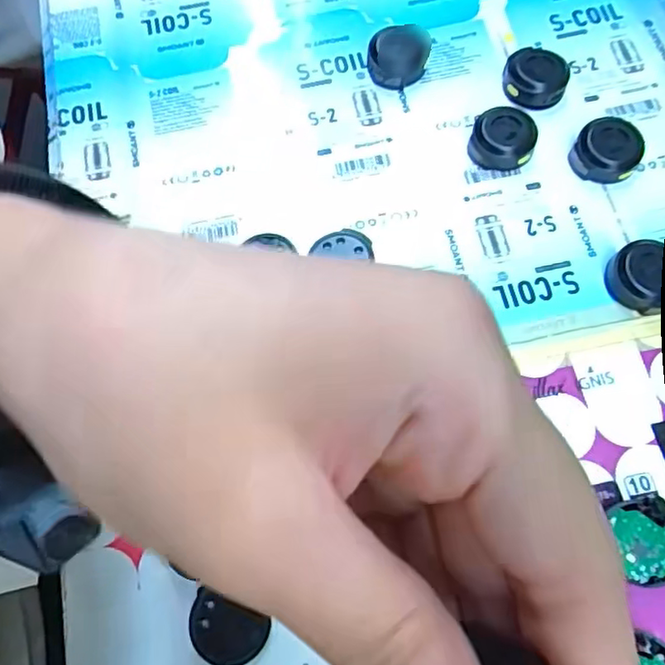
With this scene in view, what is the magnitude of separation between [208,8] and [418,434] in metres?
0.32

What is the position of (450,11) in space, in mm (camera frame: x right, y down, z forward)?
(63, -172, 324)

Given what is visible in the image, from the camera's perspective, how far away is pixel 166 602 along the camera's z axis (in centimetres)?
22.7

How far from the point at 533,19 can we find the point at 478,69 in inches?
1.83

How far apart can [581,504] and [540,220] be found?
0.22 m

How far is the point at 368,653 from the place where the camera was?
8.1cm

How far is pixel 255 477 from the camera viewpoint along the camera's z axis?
0.08m

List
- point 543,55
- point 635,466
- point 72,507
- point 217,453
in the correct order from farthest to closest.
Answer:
point 543,55
point 635,466
point 72,507
point 217,453

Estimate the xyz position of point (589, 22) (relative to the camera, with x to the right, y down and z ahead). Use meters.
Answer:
(0.135, -0.163, 0.317)

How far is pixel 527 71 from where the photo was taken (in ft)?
0.97

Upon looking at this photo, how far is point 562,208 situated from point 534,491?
228 millimetres

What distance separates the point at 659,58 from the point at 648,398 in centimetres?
18.1

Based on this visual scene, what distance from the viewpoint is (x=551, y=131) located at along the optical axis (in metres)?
0.29

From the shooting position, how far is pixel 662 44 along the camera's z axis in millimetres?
310

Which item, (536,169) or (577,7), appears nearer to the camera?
(536,169)

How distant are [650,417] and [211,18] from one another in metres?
0.29

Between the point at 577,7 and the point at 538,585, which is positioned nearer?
the point at 538,585

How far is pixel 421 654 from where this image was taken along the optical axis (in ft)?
0.26

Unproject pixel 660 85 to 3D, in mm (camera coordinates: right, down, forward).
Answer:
(164, -124, 301)

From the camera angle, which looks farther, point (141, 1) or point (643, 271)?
point (141, 1)

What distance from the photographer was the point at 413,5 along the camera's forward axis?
0.33 metres

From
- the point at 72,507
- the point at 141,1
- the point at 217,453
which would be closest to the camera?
the point at 217,453

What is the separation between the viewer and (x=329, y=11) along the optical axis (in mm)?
327
